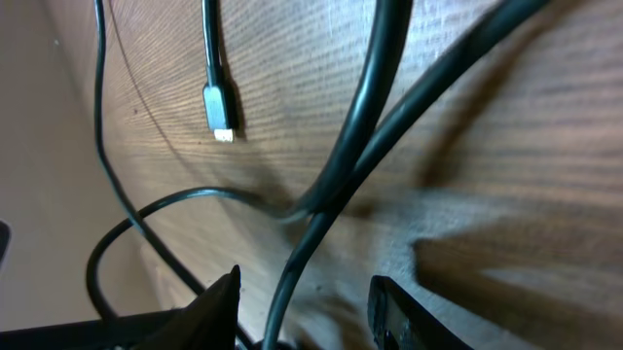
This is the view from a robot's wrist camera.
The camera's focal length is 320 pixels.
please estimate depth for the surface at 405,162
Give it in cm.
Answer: I'd say 8.6 cm.
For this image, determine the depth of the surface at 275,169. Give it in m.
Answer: Its depth is about 0.137 m.
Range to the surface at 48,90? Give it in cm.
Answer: Maybe 55.1 cm.
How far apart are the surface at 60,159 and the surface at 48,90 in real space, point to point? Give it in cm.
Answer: Roughly 12.3 cm.
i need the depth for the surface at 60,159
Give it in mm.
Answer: I'd estimate 568 mm.
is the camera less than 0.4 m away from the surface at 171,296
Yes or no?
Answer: no
